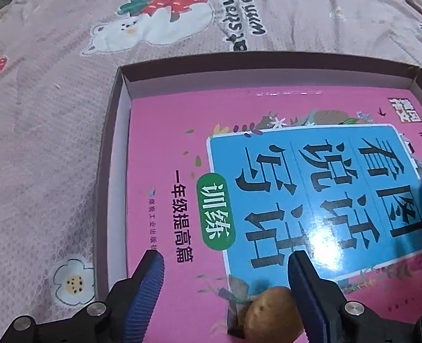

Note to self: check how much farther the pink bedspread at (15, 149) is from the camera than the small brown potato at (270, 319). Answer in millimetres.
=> 82 millimetres
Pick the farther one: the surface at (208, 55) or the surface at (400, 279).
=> the surface at (208, 55)
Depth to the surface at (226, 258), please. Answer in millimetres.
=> 148 millimetres
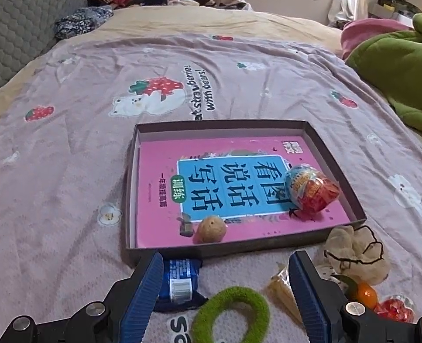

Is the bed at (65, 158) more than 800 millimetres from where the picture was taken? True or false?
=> false
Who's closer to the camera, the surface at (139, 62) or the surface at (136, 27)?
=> the surface at (139, 62)
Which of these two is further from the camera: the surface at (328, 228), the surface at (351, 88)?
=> the surface at (351, 88)
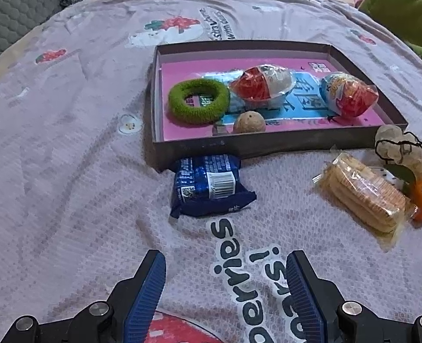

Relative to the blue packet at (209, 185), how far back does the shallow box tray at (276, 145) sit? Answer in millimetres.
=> 45 millimetres
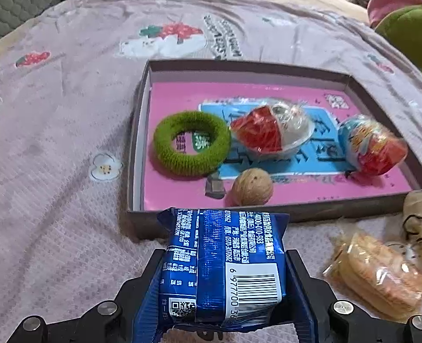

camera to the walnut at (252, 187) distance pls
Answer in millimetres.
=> 202 millimetres
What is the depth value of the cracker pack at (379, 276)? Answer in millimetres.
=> 151 millimetres
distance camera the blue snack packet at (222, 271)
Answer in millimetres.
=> 100 millimetres
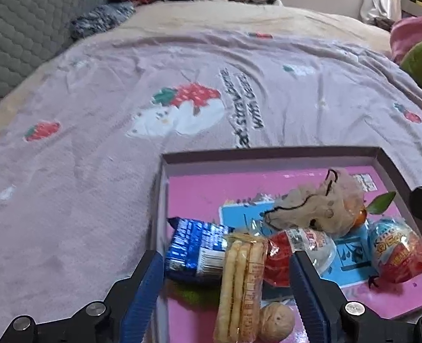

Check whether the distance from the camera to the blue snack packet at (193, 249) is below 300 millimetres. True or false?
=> true
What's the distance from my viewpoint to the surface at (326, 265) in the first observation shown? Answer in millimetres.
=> 143 millimetres
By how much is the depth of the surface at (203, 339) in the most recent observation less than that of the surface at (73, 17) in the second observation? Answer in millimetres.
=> 786 millimetres
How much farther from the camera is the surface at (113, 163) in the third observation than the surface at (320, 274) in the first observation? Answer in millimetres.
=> 110 millimetres
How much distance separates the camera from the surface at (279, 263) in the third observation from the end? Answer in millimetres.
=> 189 millimetres
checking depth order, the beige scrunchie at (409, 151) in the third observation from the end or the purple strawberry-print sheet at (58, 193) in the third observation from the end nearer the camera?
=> the beige scrunchie
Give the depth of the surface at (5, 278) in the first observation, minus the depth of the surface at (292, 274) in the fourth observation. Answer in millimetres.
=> 37 millimetres
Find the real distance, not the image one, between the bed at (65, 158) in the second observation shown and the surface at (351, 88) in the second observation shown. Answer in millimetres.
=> 701 millimetres
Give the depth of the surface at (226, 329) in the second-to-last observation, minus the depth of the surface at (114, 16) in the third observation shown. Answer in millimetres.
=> -472 millimetres
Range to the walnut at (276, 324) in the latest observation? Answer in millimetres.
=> 179 millimetres
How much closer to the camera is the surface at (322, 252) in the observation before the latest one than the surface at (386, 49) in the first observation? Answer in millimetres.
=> 74 millimetres
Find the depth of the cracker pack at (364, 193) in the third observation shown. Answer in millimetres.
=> 198 millimetres
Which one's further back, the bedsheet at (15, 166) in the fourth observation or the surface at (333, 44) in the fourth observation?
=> the surface at (333, 44) in the fourth observation
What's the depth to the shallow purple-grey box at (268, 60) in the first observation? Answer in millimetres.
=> 208 millimetres
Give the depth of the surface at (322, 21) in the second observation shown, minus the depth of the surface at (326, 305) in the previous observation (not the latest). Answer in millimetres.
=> 2402 millimetres
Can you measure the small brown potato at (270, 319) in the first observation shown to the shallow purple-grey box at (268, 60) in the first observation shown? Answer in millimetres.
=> 191 millimetres
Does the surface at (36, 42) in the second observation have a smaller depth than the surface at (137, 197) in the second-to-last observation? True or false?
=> false
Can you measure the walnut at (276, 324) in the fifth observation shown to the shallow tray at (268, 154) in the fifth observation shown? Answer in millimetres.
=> 203 millimetres
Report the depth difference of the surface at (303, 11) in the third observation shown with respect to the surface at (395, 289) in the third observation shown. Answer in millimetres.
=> 455 millimetres
